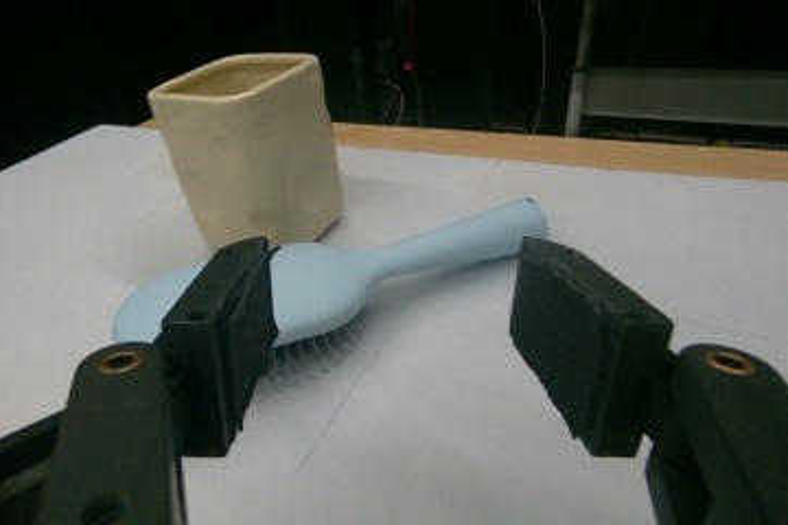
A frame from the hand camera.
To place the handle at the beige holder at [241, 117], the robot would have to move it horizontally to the left in the image.
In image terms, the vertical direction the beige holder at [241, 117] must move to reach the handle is down.
